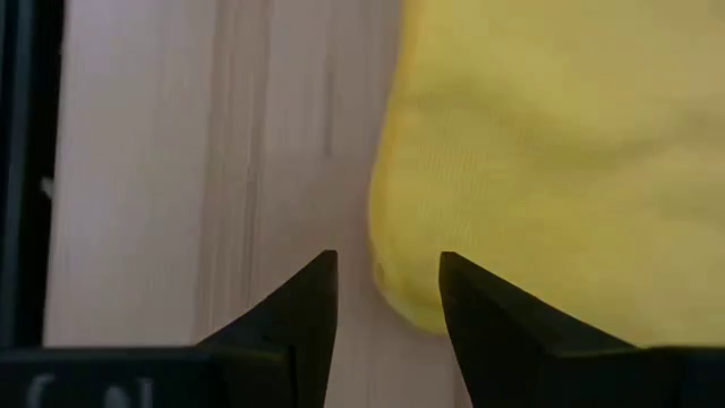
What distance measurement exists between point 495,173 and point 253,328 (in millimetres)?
111

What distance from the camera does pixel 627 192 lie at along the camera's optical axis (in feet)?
0.447

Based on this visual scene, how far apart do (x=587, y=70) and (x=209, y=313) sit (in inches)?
7.07

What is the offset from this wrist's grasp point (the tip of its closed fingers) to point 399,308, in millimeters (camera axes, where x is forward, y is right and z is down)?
(34, 3, 22)

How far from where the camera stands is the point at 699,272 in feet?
0.436

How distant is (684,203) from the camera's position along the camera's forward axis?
0.439ft

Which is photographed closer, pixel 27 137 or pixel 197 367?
pixel 197 367

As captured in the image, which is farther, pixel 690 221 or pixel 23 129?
pixel 23 129

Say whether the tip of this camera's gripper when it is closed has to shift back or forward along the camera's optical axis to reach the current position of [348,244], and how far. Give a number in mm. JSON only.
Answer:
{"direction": "forward", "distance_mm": 39}

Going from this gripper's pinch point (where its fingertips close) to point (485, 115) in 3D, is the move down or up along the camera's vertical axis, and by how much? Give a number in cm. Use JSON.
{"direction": "up", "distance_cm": 5.3}

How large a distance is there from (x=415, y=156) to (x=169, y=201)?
0.106 metres

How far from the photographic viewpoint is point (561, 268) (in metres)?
0.138

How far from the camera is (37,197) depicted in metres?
0.165

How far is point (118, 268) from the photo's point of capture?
6.34 inches

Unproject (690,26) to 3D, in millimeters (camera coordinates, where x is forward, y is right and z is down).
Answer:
(134, 120, -66)

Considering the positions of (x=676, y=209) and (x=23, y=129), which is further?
(x=23, y=129)

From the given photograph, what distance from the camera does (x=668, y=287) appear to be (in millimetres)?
134

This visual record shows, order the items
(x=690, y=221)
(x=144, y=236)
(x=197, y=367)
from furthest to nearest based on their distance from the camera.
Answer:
1. (x=144, y=236)
2. (x=690, y=221)
3. (x=197, y=367)

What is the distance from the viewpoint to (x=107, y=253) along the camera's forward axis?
16.2cm

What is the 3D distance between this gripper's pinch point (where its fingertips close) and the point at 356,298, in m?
0.045

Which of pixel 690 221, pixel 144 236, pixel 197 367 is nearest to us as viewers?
pixel 197 367

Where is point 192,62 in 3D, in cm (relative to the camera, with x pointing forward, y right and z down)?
(15.8, -7.4, -6.1)

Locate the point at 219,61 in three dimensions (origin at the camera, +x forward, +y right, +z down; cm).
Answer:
(15.6, -6.2, -6.1)

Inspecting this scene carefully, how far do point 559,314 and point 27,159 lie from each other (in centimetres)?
21.3

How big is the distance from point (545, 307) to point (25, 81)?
22.0cm

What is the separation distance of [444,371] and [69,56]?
212 millimetres

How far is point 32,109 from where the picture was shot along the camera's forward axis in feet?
0.534
